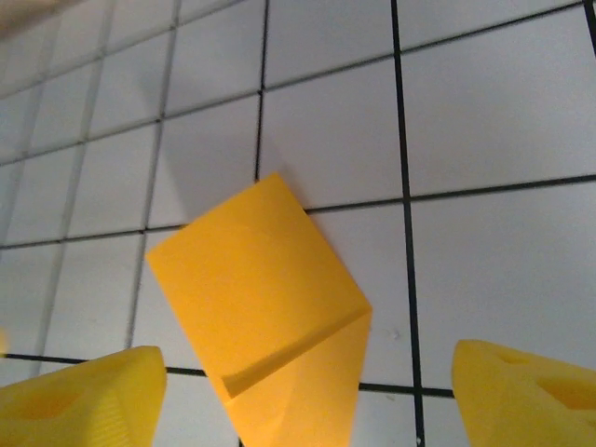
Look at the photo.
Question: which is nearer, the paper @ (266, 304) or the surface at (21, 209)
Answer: Should be the paper @ (266, 304).

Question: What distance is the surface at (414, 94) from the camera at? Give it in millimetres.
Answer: Roughly 223 millimetres from the viewpoint.

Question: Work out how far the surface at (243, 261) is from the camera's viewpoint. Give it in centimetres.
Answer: Looks like 21.9 centimetres.

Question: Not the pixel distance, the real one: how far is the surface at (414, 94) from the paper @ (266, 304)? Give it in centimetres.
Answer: Close to 15.4 centimetres.

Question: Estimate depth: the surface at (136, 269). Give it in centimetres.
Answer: 28.1 centimetres from the camera.

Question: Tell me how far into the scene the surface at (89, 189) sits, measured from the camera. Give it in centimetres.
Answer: Roughly 33.1 centimetres.

